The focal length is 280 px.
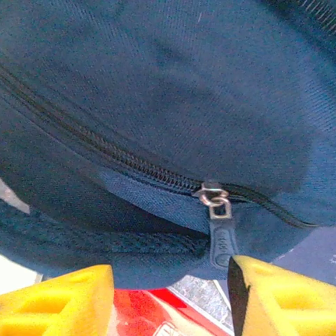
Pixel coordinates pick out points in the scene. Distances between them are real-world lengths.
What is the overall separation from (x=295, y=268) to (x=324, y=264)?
29 mm

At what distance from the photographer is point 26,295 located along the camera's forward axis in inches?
2.71

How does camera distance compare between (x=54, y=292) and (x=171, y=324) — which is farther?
(x=171, y=324)

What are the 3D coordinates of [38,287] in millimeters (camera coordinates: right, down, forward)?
(-34, 32, 72)

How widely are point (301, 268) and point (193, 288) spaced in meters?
0.10

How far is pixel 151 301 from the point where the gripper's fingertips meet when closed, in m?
0.16

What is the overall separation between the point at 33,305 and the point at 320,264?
0.25m

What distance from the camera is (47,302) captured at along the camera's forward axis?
0.236 feet

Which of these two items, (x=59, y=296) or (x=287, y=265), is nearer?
(x=59, y=296)

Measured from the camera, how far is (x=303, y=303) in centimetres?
7.1

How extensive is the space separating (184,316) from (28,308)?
7.58 inches

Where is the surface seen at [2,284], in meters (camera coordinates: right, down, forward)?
(-0.131, 0.092, 0.215)

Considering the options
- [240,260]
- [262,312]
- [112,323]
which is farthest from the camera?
[112,323]

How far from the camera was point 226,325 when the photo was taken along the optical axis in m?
0.23

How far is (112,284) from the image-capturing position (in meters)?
0.09

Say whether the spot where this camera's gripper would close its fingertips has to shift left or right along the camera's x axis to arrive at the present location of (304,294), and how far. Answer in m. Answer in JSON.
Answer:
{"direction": "right", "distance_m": 0.034}

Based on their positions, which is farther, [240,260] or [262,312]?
[240,260]

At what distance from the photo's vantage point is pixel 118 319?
0.734ft

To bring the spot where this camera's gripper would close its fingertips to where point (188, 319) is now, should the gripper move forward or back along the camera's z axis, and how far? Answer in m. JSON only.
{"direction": "forward", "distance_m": 0.138}

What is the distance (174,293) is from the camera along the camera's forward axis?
0.24 metres

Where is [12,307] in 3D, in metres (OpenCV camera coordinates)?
(-0.036, 0.033, 0.063)

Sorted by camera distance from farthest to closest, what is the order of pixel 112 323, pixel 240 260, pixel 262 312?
pixel 112 323
pixel 240 260
pixel 262 312

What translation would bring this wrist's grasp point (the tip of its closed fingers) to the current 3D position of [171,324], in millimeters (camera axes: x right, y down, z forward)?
(2, 95, 133)

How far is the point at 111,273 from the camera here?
9.2 centimetres

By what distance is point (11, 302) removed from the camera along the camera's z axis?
65 mm

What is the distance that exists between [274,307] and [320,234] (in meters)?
0.23

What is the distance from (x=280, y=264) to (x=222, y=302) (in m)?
0.06
